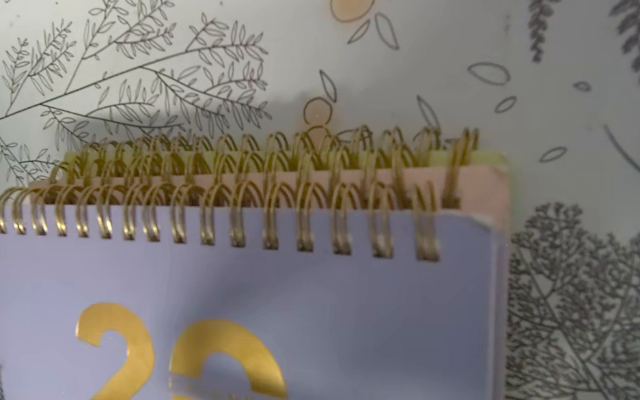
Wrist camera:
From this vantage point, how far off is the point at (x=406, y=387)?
Close to 8.3 cm.
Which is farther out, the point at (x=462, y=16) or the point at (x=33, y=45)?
The point at (x=33, y=45) lies farther out.
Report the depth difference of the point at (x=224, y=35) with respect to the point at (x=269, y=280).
About 5.4 cm.
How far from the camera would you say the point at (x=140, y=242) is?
10.6 cm or so.
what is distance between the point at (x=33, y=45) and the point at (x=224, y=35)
Around 9.4 cm.
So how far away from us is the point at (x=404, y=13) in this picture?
Approximately 12.4 cm.
